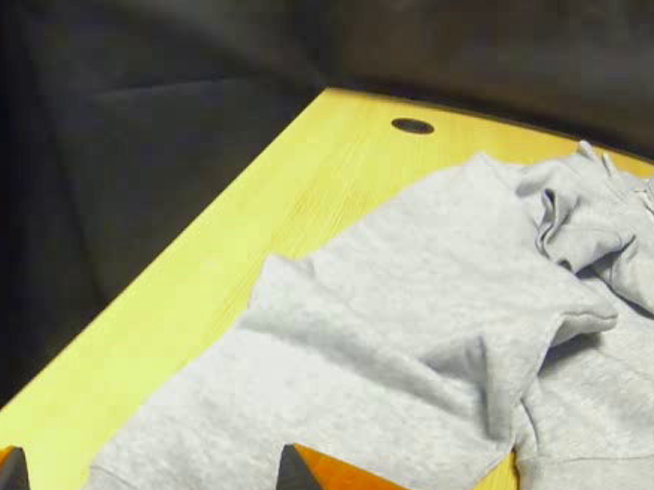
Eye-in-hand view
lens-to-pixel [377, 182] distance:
0.434 m
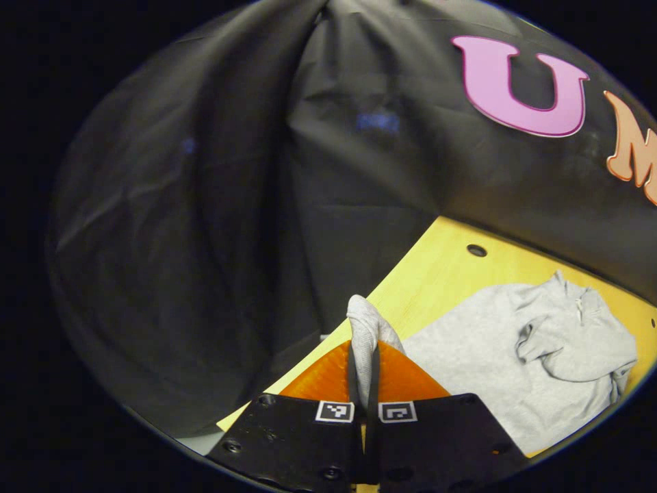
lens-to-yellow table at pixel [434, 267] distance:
0.392 m
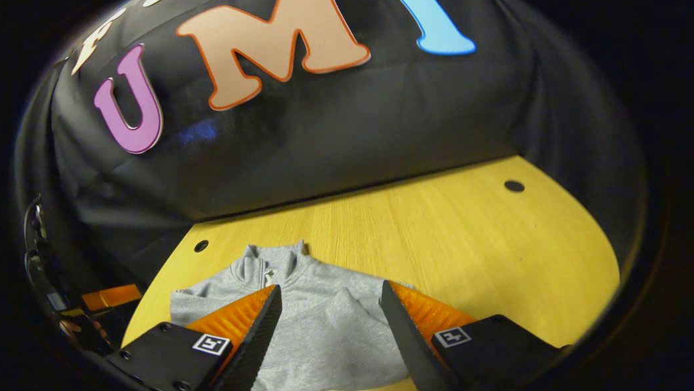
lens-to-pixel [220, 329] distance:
0.070 m
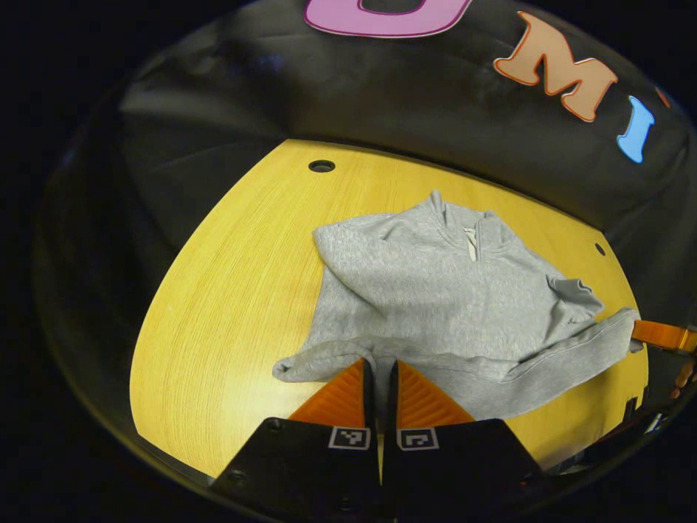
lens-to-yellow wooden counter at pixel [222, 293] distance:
0.261 m
